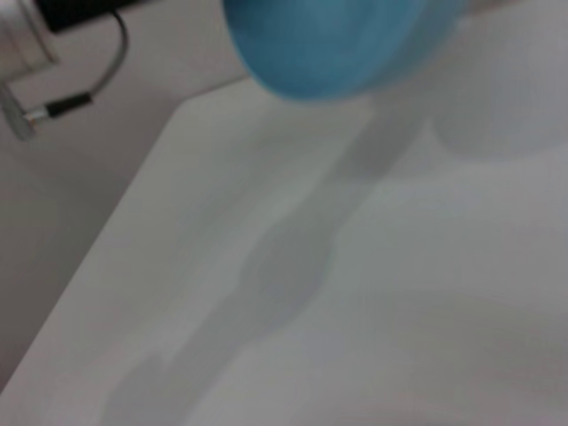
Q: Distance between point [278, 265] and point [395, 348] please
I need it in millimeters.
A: 145
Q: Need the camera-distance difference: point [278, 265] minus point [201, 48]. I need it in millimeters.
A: -200
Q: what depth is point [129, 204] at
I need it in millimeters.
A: 755
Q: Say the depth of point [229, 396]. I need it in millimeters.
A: 407
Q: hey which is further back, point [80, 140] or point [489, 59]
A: point [80, 140]
